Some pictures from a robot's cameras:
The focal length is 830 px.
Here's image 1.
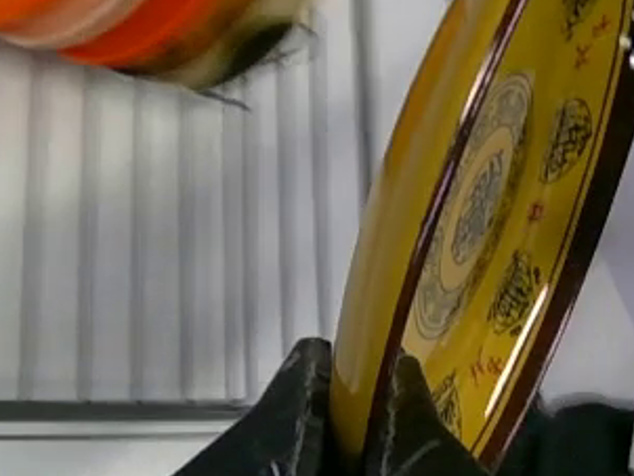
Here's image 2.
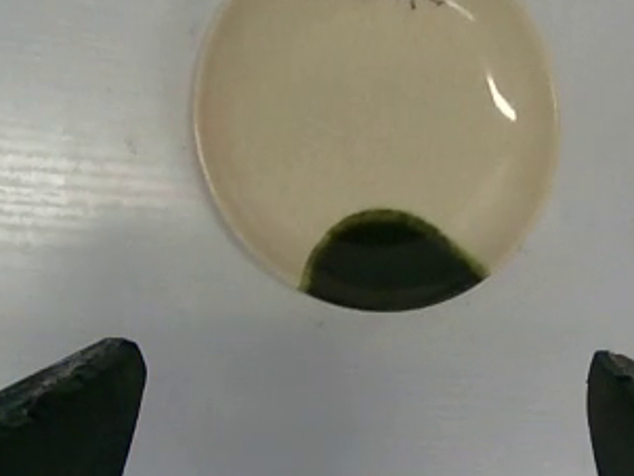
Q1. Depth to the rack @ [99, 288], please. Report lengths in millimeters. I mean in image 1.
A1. About 461 millimetres

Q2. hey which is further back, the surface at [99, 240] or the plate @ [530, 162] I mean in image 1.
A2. The surface at [99, 240]

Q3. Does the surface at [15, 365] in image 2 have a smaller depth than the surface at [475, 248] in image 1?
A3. No

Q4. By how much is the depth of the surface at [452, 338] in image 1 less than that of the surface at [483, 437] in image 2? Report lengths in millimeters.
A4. 149 millimetres

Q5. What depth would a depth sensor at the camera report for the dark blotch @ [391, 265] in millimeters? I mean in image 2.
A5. About 327 millimetres

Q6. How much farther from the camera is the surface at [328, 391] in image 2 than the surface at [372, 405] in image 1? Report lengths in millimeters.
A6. 221 millimetres

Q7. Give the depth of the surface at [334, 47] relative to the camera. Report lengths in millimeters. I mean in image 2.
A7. About 325 millimetres

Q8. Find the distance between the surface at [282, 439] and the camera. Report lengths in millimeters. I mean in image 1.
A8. About 97 millimetres

